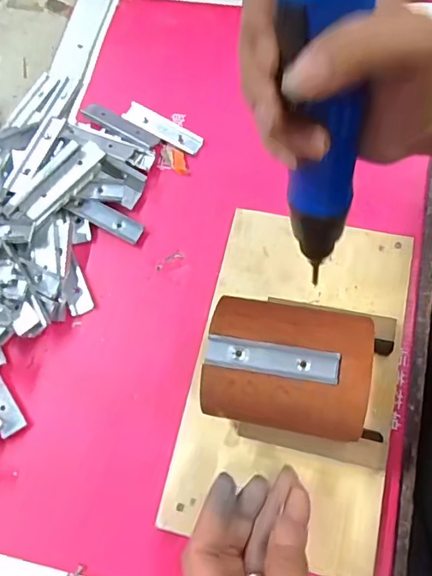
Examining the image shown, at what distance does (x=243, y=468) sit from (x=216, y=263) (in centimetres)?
15.7

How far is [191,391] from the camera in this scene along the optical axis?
379 mm

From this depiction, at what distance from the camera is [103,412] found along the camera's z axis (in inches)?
15.20

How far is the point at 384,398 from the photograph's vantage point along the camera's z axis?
358 mm

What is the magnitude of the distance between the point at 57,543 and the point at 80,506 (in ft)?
0.087

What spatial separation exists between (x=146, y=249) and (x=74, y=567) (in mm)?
234

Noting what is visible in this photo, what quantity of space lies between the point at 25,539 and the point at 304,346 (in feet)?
0.797

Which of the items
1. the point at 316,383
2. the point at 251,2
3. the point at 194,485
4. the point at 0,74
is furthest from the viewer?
the point at 0,74

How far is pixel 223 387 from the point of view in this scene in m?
0.297

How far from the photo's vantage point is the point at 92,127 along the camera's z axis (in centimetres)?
45.7

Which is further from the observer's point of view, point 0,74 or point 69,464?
point 0,74

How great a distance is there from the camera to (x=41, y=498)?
0.371 m

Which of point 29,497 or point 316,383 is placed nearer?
point 316,383

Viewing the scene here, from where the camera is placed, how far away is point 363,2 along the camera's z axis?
0.184 meters

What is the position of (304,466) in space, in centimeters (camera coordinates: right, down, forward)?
(6.2, 12.3, 34.7)

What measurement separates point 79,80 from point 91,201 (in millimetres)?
152

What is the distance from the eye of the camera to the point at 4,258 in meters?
0.393

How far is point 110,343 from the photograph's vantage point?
0.398m

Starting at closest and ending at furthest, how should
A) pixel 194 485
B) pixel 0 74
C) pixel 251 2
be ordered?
pixel 251 2 < pixel 194 485 < pixel 0 74

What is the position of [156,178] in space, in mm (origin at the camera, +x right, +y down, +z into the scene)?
(-51, -97, 439)

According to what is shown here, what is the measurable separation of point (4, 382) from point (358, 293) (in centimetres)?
27.8

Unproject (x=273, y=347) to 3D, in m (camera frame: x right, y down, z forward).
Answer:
(0.035, 0.034, 0.294)

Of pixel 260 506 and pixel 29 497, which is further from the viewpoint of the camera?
pixel 29 497
